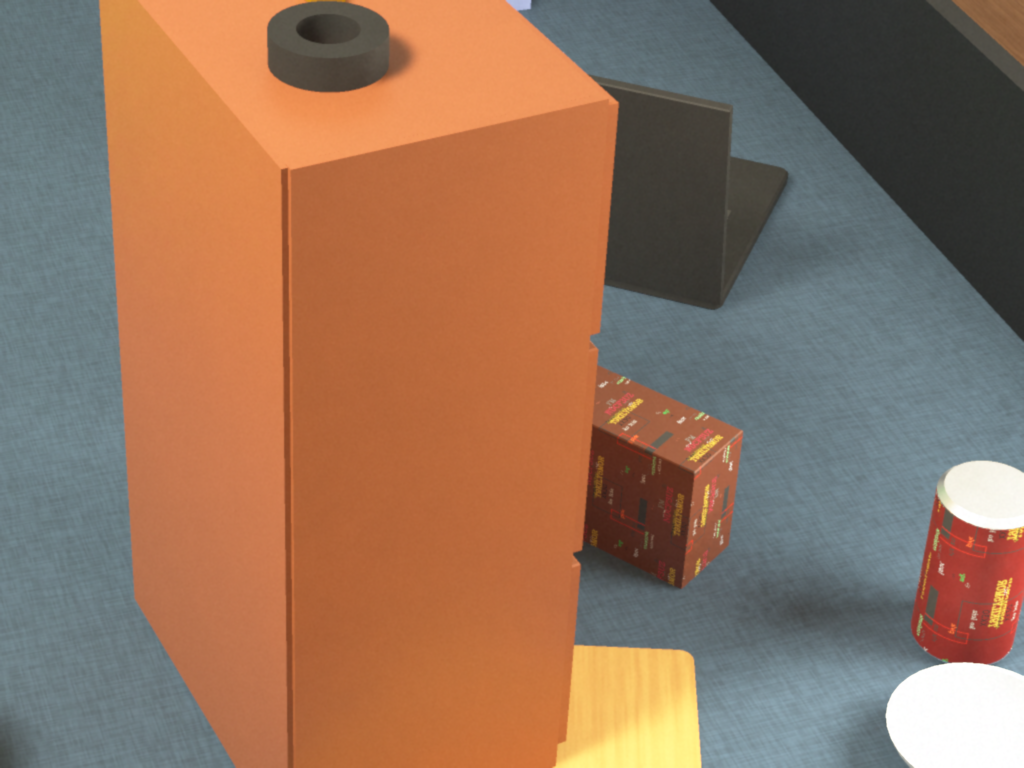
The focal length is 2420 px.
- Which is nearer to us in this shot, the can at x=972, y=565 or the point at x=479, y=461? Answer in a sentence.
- Pretty sure it's the point at x=479, y=461.
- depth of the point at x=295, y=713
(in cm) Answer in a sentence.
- It's roughly 132 cm from the lens.
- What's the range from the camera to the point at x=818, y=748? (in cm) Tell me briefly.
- 148 cm, roughly.
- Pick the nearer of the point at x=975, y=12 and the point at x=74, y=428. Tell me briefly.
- The point at x=74, y=428, I think.
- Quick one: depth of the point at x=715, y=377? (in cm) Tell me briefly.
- About 179 cm.
